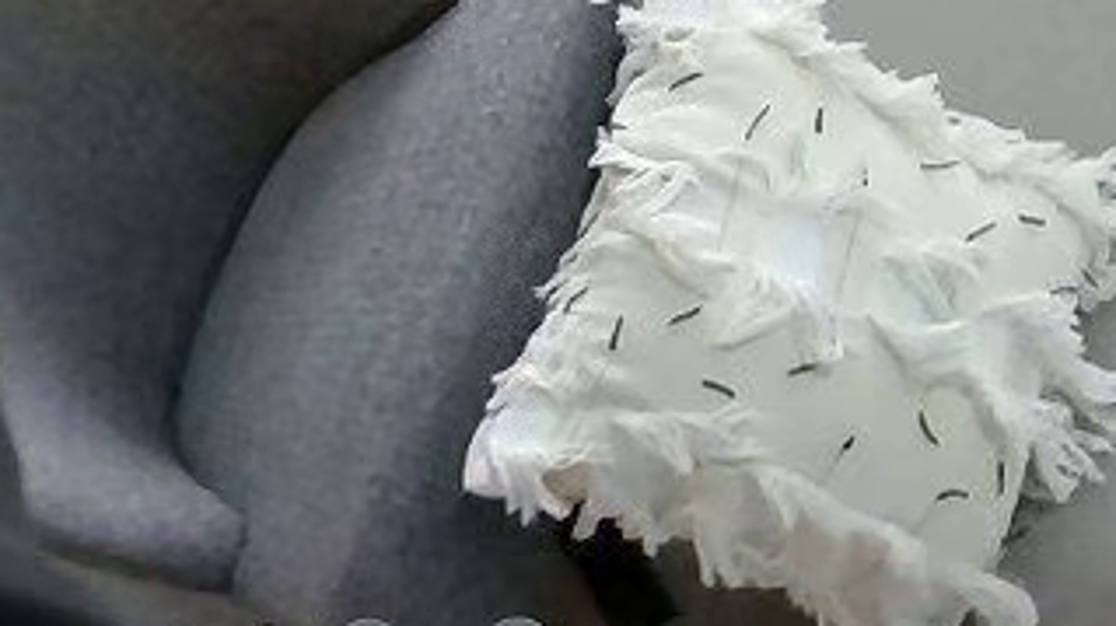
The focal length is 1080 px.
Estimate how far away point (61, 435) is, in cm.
101.6
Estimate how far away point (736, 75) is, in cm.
73.4
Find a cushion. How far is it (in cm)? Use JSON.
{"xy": [806, 361], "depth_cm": 68.6}
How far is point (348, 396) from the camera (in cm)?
83.9
